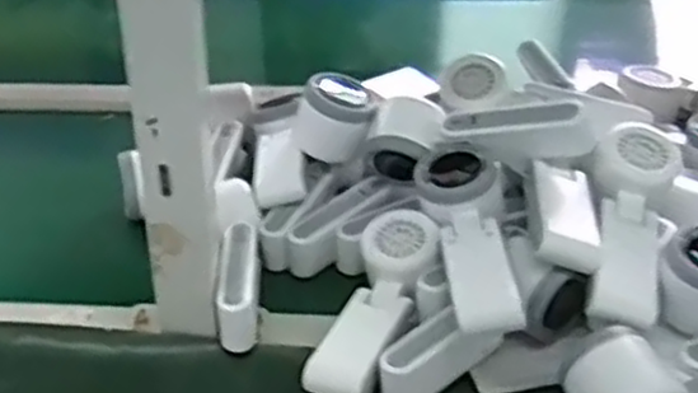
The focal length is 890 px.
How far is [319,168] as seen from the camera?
0.748m

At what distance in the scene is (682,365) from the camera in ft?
1.926

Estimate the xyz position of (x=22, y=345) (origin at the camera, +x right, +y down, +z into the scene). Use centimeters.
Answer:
(-22.2, 10.2, 59.0)

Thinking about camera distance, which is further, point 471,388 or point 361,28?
point 361,28

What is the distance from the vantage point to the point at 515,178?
702 mm

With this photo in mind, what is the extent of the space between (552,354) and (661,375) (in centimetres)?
8.9

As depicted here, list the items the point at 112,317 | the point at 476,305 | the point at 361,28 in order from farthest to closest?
the point at 361,28 → the point at 112,317 → the point at 476,305

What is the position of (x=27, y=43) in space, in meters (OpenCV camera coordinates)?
(-0.655, -0.312, 1.757)

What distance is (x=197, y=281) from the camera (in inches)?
24.52

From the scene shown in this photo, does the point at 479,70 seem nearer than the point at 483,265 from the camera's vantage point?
No

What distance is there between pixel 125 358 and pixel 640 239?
355 millimetres

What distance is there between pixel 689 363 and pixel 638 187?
0.453ft

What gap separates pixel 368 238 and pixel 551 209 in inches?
5.06

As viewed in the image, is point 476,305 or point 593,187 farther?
point 593,187

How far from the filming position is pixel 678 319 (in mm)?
617

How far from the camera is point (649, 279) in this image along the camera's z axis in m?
0.606

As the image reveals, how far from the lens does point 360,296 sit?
64.1 cm

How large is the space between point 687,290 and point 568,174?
110mm

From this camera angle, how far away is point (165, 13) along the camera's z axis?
1.615ft

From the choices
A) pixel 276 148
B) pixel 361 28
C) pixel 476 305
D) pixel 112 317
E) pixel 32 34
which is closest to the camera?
pixel 476 305

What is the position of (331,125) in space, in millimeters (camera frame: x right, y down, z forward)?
(-15, -57, 723)

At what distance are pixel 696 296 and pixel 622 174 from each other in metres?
0.100

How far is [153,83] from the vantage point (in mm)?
511
